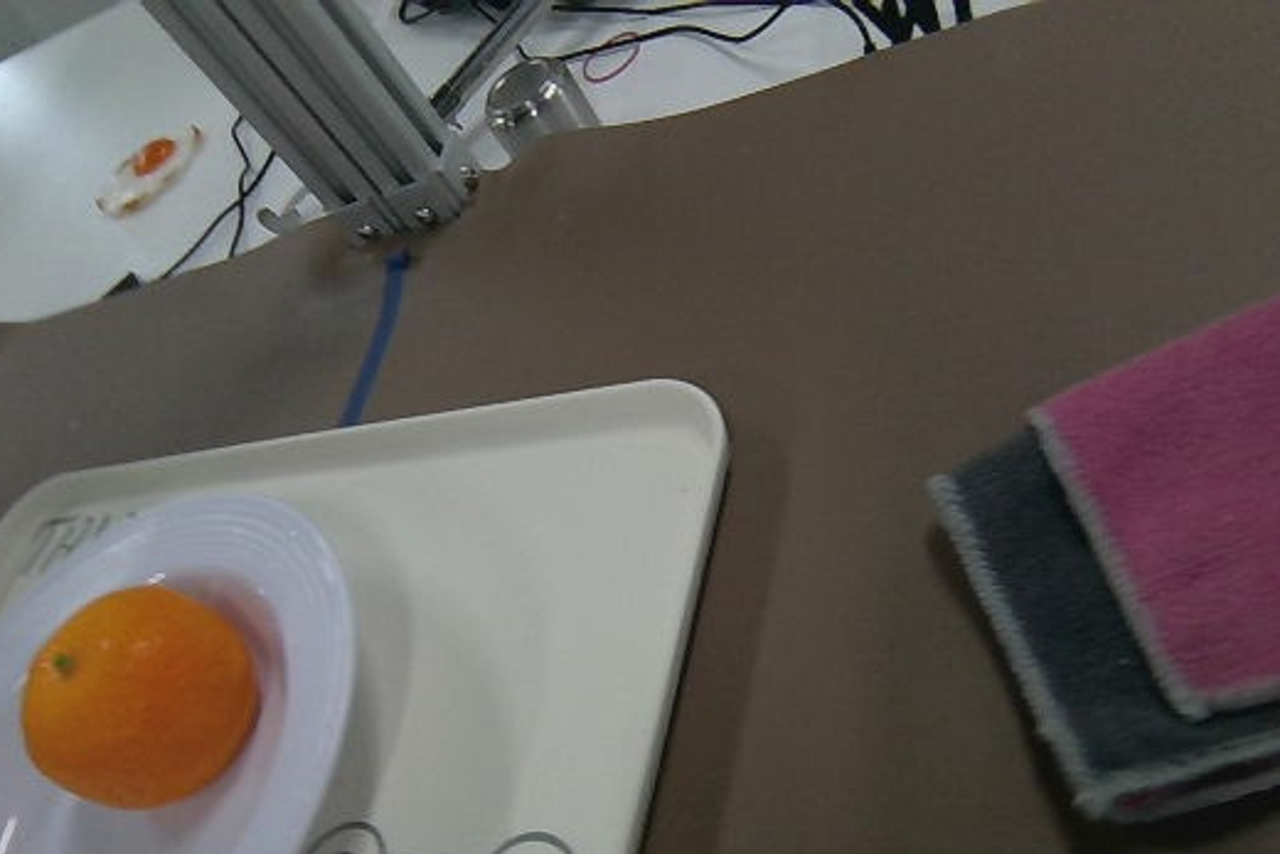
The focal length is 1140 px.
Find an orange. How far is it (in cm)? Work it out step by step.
Position in the image: (144, 695)
Endpoints: (106, 805), (177, 590)
Apparent size = sqrt((177 - 106)^2 + (805 - 590)^2) = 226 px
Real size ≈ 7.4 cm
Depth = focal length * real size / apparent size = 1140 * 7.4 / 226 = 37.3 cm
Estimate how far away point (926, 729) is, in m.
0.29
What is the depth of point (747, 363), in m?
0.40
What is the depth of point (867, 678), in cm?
30.6
